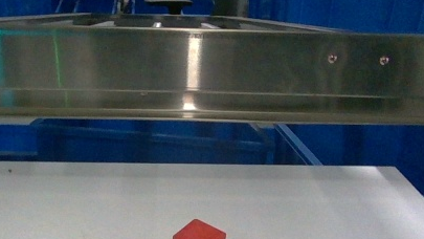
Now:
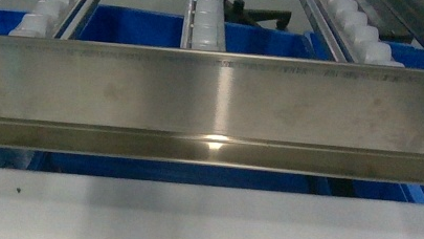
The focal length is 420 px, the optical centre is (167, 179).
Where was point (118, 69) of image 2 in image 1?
[87, 40]
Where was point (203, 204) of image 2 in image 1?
[157, 171]
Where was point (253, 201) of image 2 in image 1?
[196, 167]
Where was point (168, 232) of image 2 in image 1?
[130, 186]
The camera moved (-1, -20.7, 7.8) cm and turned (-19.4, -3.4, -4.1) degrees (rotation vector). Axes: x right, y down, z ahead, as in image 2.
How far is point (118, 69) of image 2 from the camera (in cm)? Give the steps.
Same point in image 1: (87, 40)
Lens distortion: small
Without the rotation = (87, 40) rotated by (19.4, 3.4, 4.1) degrees = (117, -149)
Disparity in y = -149 - 69 = -218 px
Pixels from centre = -149 - 179 = -328 px
Depth = (focal length * move down - pixels from centre * move ahead) / disparity = (420 * (-20.7) - (-328) * 7.8) / (-218) = (-8694 - (-2558.4)) / (-218) = -6135.6 / (-218) = 28.1 cm
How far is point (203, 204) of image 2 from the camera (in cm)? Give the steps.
Same point in image 1: (157, 171)
Lens distortion: small
Without the rotation = (157, 171) rotated by (19.4, 3.4, 4.1) degrees = (188, 22)
Disparity in y = 22 - 204 = -182 px
Pixels from centre = 22 - 179 = -157 px
Depth = (focal length * move down - pixels from centre * move ahead) / disparity = (420 * (-20.7) - (-157) * 7.8) / (-182) = (-8694 - (-1224.6)) / (-182) = -7469.4 / (-182) = 41.0 cm
